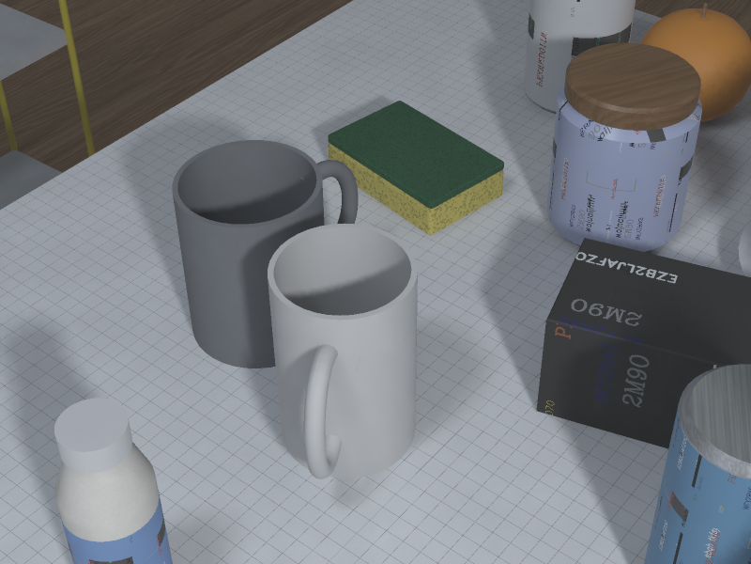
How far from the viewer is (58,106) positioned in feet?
8.52

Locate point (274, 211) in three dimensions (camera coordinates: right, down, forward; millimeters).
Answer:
(-60, -41, 722)

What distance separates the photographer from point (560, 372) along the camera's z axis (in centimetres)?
64.4

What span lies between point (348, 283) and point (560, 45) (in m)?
0.31

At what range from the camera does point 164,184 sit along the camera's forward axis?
836mm

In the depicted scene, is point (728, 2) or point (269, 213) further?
point (728, 2)

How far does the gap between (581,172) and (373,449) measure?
22.8 cm

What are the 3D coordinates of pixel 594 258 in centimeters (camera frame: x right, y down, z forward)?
(11.9, -1.2, 66.2)

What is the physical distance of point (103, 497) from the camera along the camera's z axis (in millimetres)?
504

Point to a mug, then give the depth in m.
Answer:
[248,249], 0.642 m

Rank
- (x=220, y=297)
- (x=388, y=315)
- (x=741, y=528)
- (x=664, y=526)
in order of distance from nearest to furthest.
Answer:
(x=741, y=528), (x=664, y=526), (x=388, y=315), (x=220, y=297)

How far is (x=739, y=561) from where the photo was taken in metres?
0.51

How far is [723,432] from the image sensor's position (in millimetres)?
493

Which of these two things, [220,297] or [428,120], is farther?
[428,120]

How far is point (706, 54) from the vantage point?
0.83 metres

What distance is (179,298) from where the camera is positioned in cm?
74.5

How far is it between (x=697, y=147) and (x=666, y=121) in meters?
0.17

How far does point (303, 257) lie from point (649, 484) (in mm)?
213
